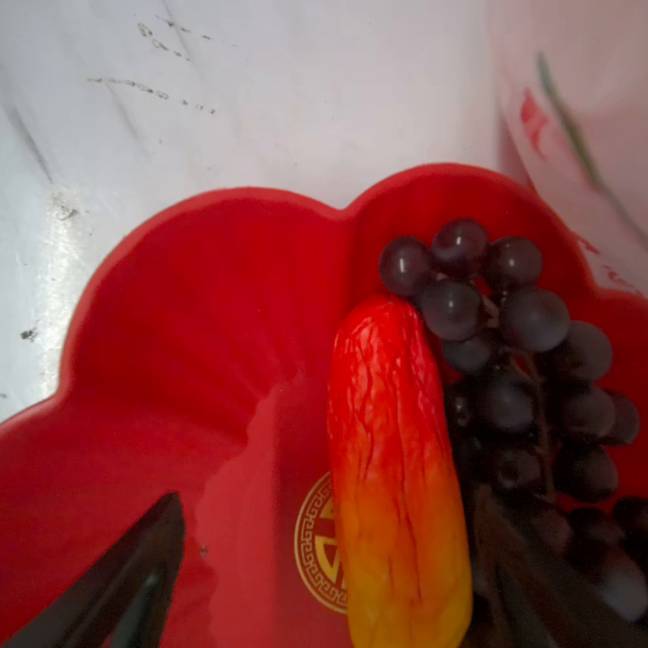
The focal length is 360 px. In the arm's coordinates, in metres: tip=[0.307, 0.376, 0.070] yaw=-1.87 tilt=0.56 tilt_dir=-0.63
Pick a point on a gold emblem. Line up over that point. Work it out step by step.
Gold emblem: pixel (316, 554)
Spot straight below the gripper: (303, 452)
Error right in the picture ≈ 0.005 m
Error up in the picture ≈ -0.038 m
Picture right, in the arm's axes = (cos(yaw), sin(yaw)) = (cos(-1.87), sin(-1.87)) = (-0.295, -0.956)
Picture up, in the arm's axes = (-sin(yaw), cos(yaw)) = (0.956, -0.295)
Move = error right · picture right + error up · picture up = 0.005 · (-0.295, -0.956) + (-0.038) · (0.956, -0.295) = (-0.038, 0.006) m
Target = tip + move = (0.307, 0.376) + (-0.038, 0.006) = (0.269, 0.382) m
Length of the move = √((-0.038)² + 0.006²) = 0.038 m
Already lined up (within 0.02 m)? 0.038 ≥ 0.02, so no
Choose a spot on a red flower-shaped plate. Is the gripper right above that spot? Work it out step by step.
Red flower-shaped plate: pixel (187, 406)
Spot straight below the gripper: (303, 452)
Error right in the picture ≈ -0.044 m
Error up in the picture ≈ 0.021 m
Picture right, in the arm's axes = (cos(yaw), sin(yaw)) = (cos(-1.87), sin(-1.87)) = (-0.295, -0.956)
Picture up, in the arm's axes = (-sin(yaw), cos(yaw)) = (0.956, -0.295)
Move = error right · picture right + error up · picture up = -0.044 · (-0.295, -0.956) + 0.021 · (0.956, -0.295) = (0.033, 0.036) m
Target = tip + move = (0.307, 0.376) + (0.033, 0.036) = (0.340, 0.412) m
Length of the move = √(0.033² + 0.036²) = 0.049 m
Lined up (within 0.02 m)? 0.049 ≥ 0.02, so no
